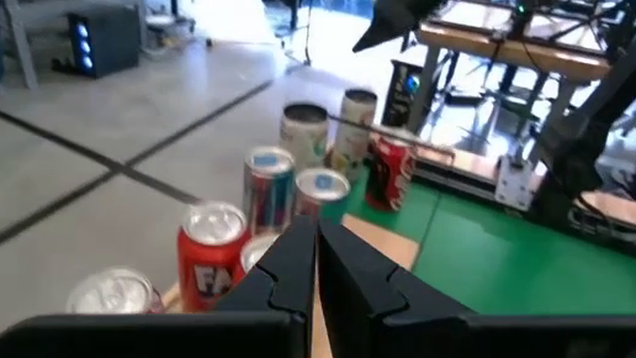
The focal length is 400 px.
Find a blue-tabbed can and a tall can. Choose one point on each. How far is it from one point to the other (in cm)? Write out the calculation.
Blue-tabbed can: pixel (321, 183), depth: about 38.7 cm
Tall can: pixel (215, 232), depth: about 33.2 cm
Offset across the image: about 10.2 cm
Depth offset = 38.7 - 33.2 = 5.5 cm
Total distance = sqrt(offset across the image^2 + depth offset^2) = sqrt(10.2^2 + 5.5^2) = 11.6 cm
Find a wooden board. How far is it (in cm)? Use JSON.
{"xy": [395, 246], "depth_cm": 51.9}
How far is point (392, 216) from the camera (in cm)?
65.0
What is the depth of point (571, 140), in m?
0.592
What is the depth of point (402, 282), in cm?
6.8
